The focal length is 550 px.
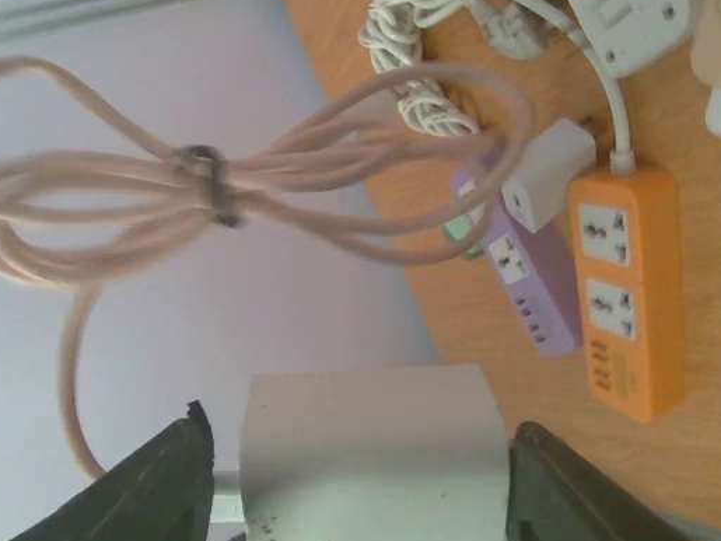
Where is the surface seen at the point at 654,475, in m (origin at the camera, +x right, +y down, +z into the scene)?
(0.215, 0.150, 0.405)

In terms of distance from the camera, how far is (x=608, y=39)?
277 millimetres

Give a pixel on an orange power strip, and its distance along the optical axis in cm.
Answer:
(629, 295), 31.7 cm

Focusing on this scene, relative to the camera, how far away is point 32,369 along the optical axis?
1.953 feet

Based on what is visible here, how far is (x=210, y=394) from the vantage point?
2.119 feet

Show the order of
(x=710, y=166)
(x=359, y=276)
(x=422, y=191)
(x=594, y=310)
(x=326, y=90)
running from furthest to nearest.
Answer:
(x=359, y=276)
(x=326, y=90)
(x=422, y=191)
(x=594, y=310)
(x=710, y=166)

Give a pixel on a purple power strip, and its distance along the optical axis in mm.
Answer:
(528, 281), 400 mm

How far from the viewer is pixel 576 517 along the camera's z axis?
0.066 metres

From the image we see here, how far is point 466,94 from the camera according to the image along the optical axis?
428mm

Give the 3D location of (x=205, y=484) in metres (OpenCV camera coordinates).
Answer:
(-0.026, 0.035, 0.092)

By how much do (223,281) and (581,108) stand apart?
46.4cm

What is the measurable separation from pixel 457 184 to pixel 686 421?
22.6 centimetres

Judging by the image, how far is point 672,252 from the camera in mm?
307

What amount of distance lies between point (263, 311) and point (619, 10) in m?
0.511

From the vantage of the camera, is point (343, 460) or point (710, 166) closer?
point (343, 460)

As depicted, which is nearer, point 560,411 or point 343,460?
point 343,460

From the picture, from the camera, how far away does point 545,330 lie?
0.403 meters

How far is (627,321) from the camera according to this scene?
326mm

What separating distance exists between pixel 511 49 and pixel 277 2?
0.523 metres
